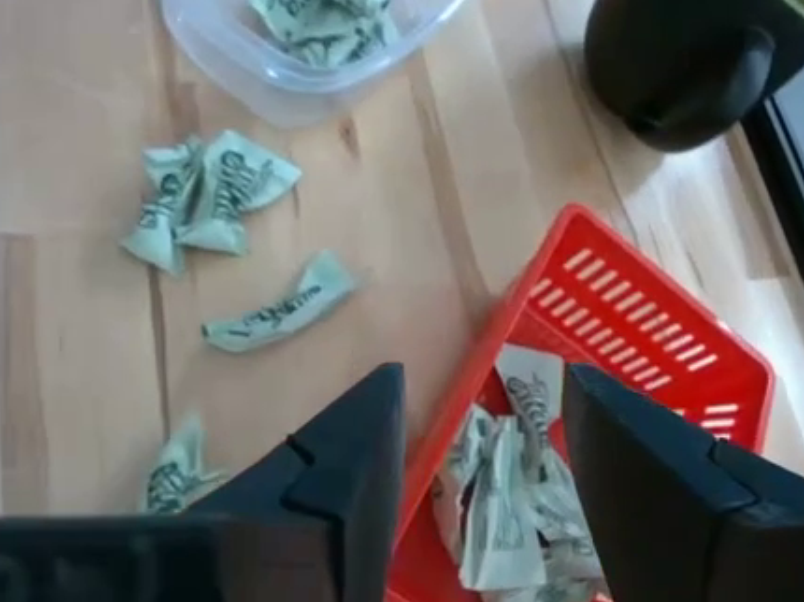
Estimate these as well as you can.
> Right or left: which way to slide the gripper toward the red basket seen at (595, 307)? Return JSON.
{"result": "right"}
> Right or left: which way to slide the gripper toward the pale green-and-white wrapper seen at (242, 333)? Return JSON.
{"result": "left"}
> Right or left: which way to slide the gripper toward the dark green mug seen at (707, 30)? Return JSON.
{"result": "right"}
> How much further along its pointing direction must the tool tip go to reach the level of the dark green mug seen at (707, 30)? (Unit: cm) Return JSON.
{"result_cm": 20.1}
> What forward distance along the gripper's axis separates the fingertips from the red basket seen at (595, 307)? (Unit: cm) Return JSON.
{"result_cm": 14.2}
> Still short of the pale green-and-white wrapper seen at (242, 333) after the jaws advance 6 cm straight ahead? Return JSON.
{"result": true}
